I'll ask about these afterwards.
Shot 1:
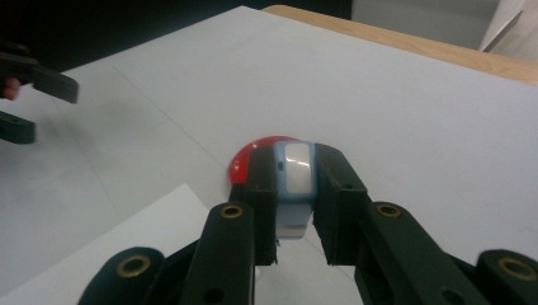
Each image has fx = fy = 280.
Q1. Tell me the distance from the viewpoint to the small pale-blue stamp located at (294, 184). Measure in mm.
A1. 90 millimeters

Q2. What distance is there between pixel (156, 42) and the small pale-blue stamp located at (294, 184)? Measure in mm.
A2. 481 millimeters

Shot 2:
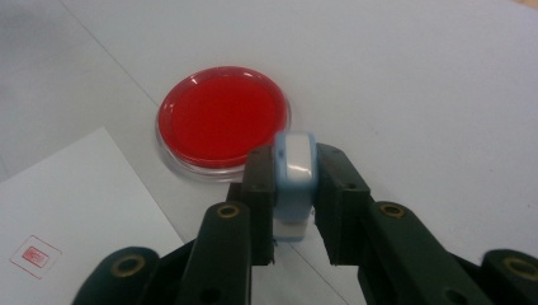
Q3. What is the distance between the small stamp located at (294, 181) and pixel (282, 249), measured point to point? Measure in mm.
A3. 58 millimeters

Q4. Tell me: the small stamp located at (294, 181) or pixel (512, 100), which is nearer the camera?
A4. the small stamp located at (294, 181)

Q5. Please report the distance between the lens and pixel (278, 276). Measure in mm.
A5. 127 millimeters

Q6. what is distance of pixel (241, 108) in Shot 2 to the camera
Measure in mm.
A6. 167 millimeters

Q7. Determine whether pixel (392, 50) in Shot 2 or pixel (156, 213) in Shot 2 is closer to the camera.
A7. pixel (156, 213) in Shot 2

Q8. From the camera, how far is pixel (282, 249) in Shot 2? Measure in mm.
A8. 134 millimeters

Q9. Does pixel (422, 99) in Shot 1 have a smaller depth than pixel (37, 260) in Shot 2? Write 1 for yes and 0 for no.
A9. 0

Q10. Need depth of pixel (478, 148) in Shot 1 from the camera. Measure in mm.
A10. 237 millimeters

